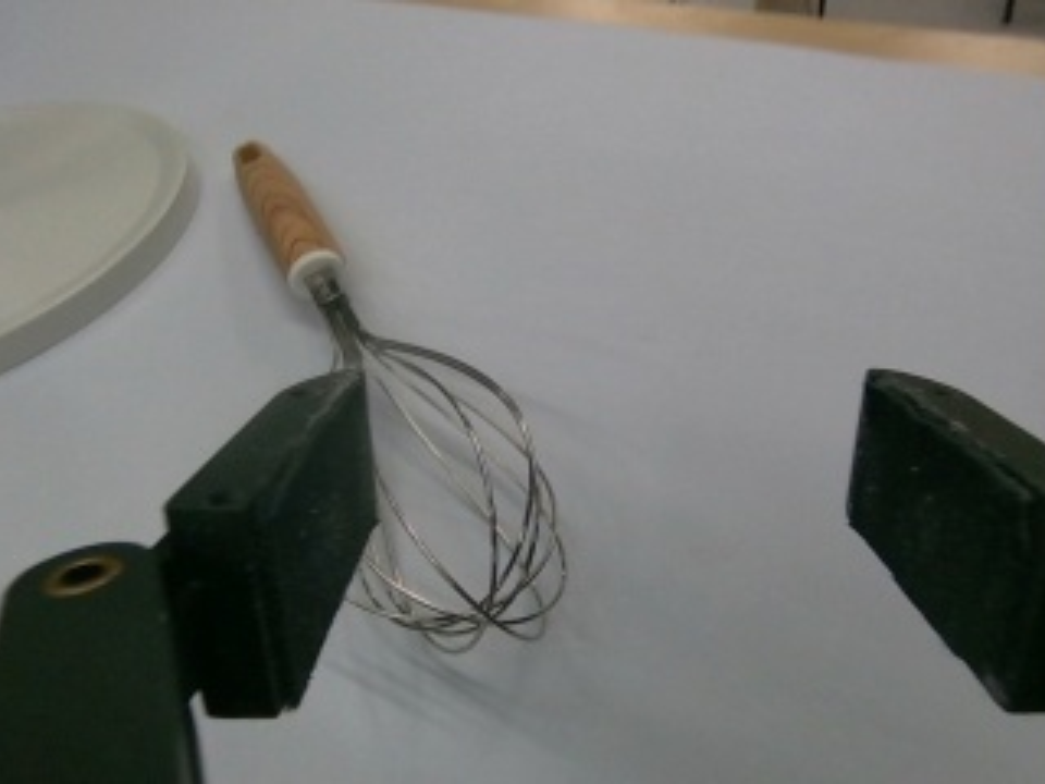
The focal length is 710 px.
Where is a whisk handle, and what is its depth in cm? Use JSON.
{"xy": [292, 230], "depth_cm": 25.0}
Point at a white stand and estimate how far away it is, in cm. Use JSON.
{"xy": [63, 181], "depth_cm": 31.0}
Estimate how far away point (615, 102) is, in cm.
34.1
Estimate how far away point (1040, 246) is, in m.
0.246
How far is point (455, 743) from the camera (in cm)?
15.4
